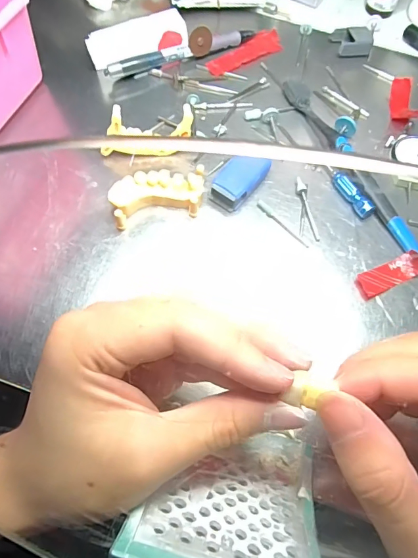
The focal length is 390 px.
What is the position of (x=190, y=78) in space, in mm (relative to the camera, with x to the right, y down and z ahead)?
(-15, -163, 319)

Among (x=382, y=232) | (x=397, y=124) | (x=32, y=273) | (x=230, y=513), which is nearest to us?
(x=230, y=513)

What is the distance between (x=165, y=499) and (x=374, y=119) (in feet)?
1.005

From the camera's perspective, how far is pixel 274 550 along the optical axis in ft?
0.478

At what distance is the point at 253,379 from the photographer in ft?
0.444

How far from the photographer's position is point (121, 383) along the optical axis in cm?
14.6

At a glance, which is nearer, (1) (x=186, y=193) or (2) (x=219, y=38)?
(1) (x=186, y=193)

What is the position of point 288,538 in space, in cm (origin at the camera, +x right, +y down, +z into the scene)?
(3.1, 10.1, 15.3)

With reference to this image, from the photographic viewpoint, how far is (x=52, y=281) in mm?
238

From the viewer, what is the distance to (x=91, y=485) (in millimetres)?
138

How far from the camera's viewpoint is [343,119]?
29.4 cm

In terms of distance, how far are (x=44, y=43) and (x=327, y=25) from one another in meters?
0.268

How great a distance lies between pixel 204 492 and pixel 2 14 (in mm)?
294

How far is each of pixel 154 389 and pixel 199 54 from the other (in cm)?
28.0

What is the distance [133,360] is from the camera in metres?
0.138

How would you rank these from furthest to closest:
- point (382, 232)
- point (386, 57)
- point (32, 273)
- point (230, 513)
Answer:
point (386, 57) → point (382, 232) → point (32, 273) → point (230, 513)

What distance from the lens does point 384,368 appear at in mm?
142

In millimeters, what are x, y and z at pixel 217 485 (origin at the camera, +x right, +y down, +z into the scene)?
(4, 90, 171)

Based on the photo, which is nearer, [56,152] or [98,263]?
[98,263]

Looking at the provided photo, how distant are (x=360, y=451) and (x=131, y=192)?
0.192 m

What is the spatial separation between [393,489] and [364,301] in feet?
0.436

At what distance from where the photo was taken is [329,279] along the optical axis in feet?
0.808
